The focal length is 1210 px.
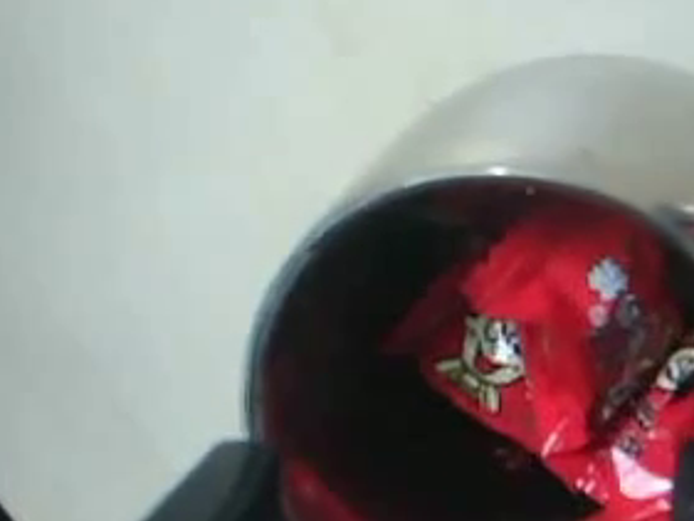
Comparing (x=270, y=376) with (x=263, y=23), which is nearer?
(x=270, y=376)

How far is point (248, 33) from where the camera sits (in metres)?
0.22

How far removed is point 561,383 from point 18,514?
0.16 m

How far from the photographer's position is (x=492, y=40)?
0.672ft

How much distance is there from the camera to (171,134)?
0.770 feet

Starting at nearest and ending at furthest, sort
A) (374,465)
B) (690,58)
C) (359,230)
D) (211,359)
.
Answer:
(359,230)
(374,465)
(690,58)
(211,359)

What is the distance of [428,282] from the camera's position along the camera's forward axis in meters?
0.18

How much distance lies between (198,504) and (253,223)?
0.441 feet

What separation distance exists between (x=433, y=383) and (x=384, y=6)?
7.1cm

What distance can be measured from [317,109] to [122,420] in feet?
0.27

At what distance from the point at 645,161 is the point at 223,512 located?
0.07 metres

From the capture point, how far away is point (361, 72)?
0.22m

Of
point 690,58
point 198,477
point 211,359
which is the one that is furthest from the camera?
point 211,359

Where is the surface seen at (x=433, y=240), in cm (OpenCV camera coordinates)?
(1.3, -0.3, 17.7)

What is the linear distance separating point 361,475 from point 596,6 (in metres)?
0.09

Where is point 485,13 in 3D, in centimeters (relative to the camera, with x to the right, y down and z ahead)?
(2.3, -4.2, 20.4)

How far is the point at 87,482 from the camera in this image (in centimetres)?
26.9

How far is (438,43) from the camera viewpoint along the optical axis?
0.685 ft

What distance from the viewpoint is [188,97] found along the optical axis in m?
0.23

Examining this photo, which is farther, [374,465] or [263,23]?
[263,23]

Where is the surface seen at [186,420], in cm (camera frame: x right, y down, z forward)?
(-3.2, 3.2, 25.4)

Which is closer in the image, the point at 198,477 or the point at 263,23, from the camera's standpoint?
the point at 198,477

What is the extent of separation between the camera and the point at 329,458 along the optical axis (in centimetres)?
16.0
